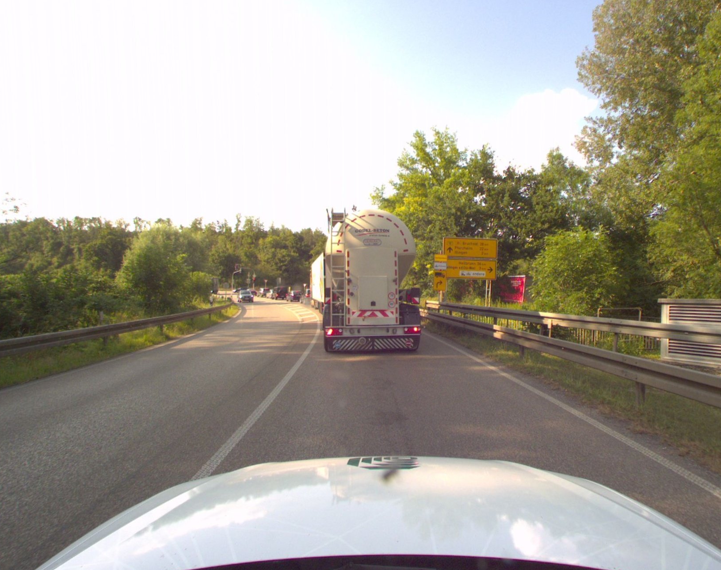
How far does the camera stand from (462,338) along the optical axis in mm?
13109

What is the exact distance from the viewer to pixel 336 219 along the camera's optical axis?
1246 centimetres

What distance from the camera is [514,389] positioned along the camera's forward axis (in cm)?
657

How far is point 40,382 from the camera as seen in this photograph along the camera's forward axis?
25.9 feet

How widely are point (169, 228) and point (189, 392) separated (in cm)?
4981

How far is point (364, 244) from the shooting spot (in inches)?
438

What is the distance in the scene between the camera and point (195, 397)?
640 centimetres

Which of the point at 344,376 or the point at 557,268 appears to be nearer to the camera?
the point at 344,376

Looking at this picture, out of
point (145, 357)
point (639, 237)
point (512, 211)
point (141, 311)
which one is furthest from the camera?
point (639, 237)

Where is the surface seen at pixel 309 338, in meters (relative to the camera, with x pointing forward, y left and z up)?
(14.40, 1.67, -1.78)

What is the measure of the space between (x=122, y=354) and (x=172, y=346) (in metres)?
1.61

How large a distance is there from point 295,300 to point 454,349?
46.9 meters

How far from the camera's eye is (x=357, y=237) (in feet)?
36.5

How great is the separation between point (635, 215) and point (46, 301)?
36.5 meters

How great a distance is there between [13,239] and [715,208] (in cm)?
2922

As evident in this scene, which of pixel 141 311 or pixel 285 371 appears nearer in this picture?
pixel 285 371

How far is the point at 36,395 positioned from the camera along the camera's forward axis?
696 centimetres

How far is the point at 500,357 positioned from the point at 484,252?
1271 cm

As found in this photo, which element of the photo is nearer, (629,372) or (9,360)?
(629,372)

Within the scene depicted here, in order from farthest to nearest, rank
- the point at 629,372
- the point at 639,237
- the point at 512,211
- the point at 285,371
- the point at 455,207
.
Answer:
1. the point at 639,237
2. the point at 512,211
3. the point at 455,207
4. the point at 285,371
5. the point at 629,372

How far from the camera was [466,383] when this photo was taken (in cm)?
714

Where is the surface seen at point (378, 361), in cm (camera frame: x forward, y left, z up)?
(949, -43, -168)

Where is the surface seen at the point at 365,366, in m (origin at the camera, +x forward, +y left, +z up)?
(8.95, -0.12, -1.69)
